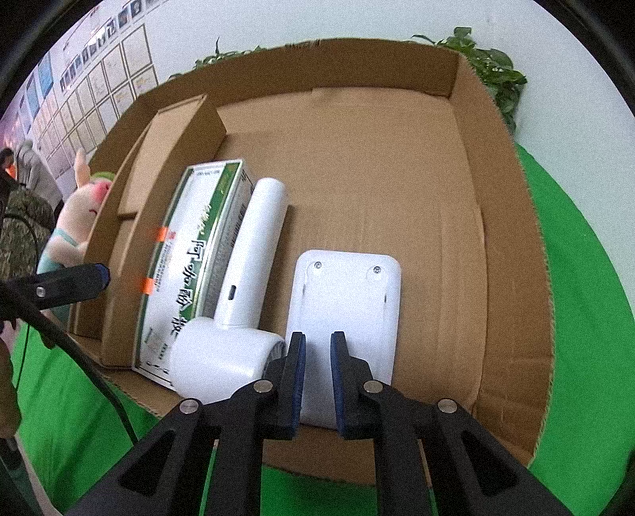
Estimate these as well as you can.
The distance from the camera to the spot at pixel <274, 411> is 0.070 meters.
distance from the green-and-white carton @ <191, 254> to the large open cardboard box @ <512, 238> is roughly 0.209 meters
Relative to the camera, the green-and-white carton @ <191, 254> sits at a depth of 0.147 meters.
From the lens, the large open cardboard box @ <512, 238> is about 0.116 meters away.
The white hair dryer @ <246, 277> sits 0.136 meters from the camera.
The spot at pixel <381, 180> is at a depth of 0.182 meters.
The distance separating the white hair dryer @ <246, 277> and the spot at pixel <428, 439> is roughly 0.120 meters.
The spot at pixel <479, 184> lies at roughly 0.159 meters from the camera.
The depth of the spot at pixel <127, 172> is 0.172 meters.
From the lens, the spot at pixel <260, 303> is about 0.142 meters away.
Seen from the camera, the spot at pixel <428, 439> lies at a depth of 0.060 meters.
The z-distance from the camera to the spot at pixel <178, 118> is 0.175 meters.
